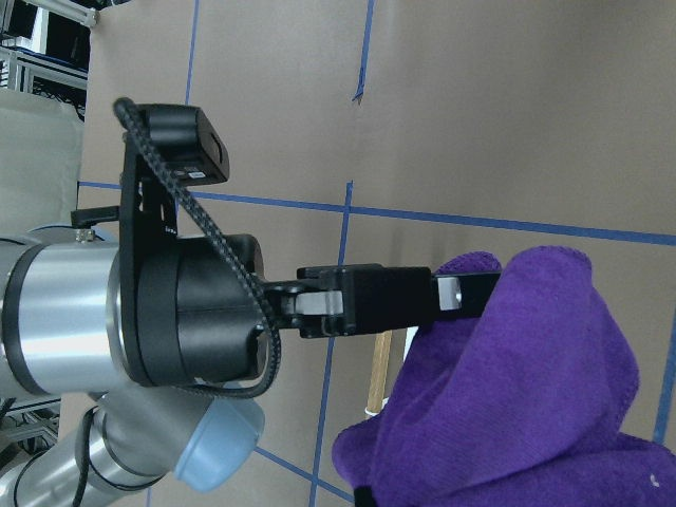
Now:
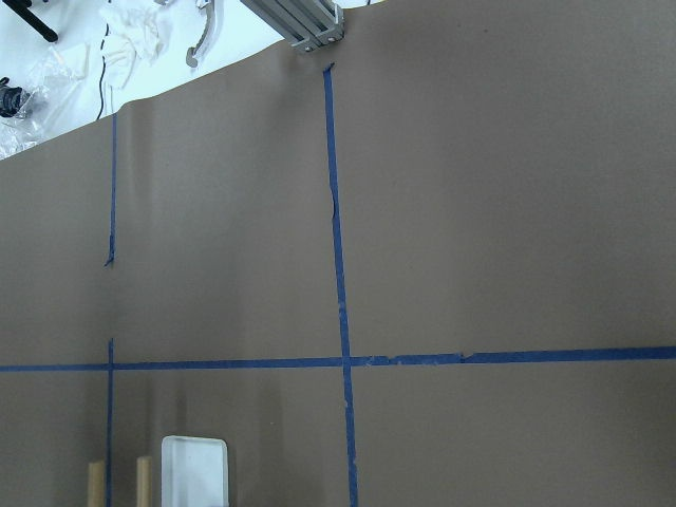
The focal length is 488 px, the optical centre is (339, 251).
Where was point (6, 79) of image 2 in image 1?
out of view
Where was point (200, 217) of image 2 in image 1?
[493, 54]
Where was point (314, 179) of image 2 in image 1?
out of view
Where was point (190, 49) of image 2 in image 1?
out of view
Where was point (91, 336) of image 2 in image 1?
[324, 175]
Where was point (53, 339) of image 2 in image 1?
[275, 173]
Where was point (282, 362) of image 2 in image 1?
[589, 233]
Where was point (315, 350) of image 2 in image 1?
[643, 225]
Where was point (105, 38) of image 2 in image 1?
out of view
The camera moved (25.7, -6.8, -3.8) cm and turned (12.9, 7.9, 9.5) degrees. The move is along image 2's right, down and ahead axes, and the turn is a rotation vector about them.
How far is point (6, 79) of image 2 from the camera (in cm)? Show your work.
In image 1: out of view, so can't triangulate
Depth by eye ≈ 115.5 cm
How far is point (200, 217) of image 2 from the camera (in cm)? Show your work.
In image 1: (493, 54)
Lens distortion: small
Corrected for the turn = (493, 54) rotated by (-12.9, -7.9, -9.5) degrees = (392, 161)
Shift in x = 392 - 200 = 192 px
Pixels from centre = 392 - 339 = 53 px
Depth = (focal length · move right - pixels from centre · move ahead) / shift = (488 · 25.7 - 53 · (-3.8)) / 192 = (12541.6 - (-201.4)) / 192 = 12743 / 192 = 66.4 cm
